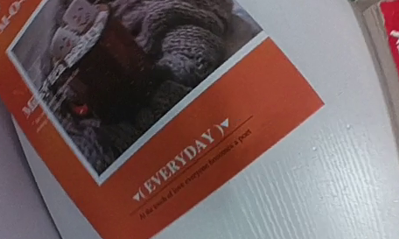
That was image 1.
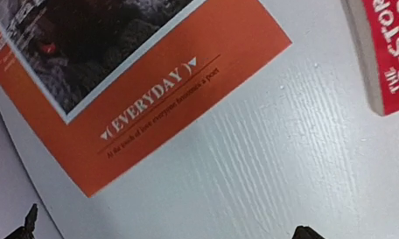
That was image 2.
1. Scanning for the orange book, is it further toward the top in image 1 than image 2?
No
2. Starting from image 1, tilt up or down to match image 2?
Down
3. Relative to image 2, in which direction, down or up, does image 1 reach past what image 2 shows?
Up
